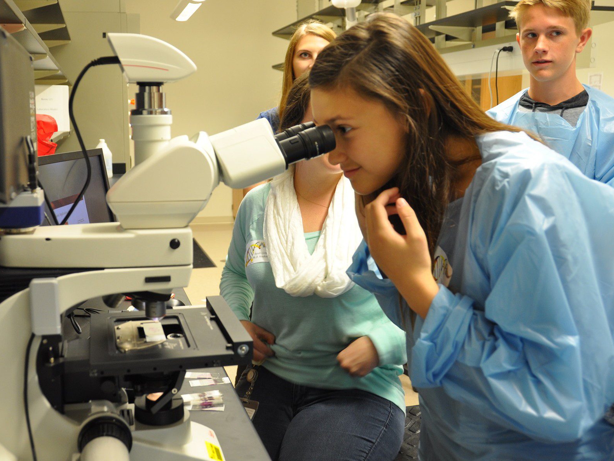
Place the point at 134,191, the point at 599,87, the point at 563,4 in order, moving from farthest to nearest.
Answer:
the point at 599,87, the point at 563,4, the point at 134,191

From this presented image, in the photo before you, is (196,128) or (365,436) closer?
(365,436)

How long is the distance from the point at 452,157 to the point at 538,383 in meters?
0.43

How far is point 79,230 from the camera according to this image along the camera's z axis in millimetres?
784

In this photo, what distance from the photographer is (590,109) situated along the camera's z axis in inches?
84.8

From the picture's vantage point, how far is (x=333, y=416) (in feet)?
4.03

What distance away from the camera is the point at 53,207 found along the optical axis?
152cm

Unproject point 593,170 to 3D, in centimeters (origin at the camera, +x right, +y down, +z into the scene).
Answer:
(109, -23, 210)

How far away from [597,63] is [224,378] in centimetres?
472

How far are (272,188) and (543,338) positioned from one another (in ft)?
3.15

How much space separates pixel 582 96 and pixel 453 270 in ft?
5.42

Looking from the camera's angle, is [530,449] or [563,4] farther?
[563,4]

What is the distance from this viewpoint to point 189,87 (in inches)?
278

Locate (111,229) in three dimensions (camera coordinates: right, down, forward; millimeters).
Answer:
(-277, -2, 785)

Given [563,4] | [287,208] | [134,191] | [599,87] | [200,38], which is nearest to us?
[134,191]

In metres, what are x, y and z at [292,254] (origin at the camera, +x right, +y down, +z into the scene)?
(-0.04, 0.06, 1.41)

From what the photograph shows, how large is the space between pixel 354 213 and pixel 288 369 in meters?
0.44

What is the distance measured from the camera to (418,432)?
1.71 m

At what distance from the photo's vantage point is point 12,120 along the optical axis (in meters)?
0.68

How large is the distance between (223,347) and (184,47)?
266 inches

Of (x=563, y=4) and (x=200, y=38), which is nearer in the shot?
(x=563, y=4)

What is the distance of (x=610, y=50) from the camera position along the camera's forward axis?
4590 mm

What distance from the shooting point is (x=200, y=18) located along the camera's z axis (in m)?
6.99
